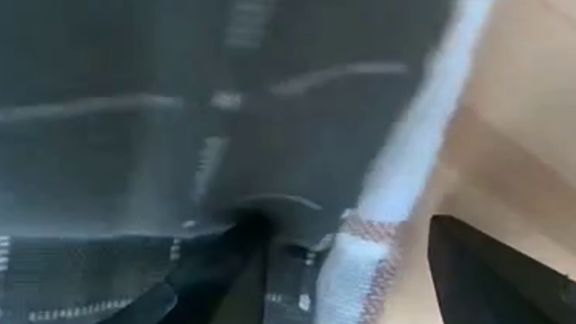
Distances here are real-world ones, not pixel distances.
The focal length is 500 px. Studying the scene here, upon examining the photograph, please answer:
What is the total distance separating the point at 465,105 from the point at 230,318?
0.204 feet

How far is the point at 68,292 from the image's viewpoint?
0.119m

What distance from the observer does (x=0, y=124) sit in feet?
0.348

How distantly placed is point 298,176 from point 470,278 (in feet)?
0.134

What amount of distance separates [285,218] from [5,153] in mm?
62

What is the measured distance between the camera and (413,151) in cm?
10.5

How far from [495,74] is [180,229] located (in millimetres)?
75

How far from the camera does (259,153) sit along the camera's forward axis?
10.7 cm

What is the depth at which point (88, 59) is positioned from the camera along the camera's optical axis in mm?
100

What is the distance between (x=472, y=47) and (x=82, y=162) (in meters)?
0.085

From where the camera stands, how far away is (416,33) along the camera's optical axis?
95 mm

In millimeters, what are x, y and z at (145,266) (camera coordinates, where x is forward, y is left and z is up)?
(117, 33, -24)

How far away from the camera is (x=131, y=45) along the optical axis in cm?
9.9

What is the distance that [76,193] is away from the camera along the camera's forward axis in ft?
0.373

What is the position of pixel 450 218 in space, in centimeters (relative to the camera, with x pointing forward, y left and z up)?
(10.1, -3.3, -1.1)

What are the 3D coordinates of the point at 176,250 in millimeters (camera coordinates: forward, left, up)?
(116, 25, -20)

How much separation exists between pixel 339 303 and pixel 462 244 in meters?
0.037

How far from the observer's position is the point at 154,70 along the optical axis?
100 mm
